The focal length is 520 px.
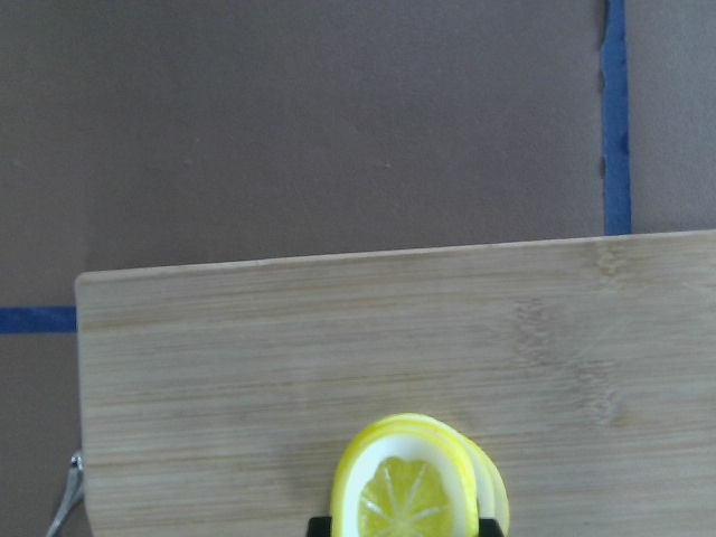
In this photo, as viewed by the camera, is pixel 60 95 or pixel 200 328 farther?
pixel 60 95

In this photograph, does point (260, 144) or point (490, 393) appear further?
point (260, 144)

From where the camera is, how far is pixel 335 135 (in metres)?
0.20

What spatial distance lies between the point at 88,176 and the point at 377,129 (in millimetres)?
113

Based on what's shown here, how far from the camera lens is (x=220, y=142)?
20.0 centimetres

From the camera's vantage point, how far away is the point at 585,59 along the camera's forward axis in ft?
0.66

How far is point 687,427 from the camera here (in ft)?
0.58

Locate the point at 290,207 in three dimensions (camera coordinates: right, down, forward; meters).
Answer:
(-0.027, -0.023, 0.199)

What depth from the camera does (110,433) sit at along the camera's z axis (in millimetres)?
178

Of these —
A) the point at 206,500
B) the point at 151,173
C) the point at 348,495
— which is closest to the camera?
the point at 348,495

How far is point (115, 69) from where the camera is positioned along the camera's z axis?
20.1 centimetres

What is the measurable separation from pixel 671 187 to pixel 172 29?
0.665 feet

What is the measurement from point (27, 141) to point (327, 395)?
0.15 meters

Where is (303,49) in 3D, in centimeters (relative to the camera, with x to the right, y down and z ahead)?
(-2.2, -8.5, 20.1)

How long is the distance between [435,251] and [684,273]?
3.42 inches

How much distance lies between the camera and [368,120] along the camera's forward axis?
0.657ft

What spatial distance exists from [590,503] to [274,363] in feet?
0.39

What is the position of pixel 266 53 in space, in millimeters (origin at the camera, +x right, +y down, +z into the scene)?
(-36, -83, 201)

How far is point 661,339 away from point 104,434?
0.641ft

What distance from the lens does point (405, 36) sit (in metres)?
0.20

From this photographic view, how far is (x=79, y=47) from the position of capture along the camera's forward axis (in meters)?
0.20

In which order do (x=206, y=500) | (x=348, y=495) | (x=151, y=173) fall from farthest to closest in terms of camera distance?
(x=151, y=173) → (x=206, y=500) → (x=348, y=495)

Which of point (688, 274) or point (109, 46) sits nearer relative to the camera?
point (688, 274)
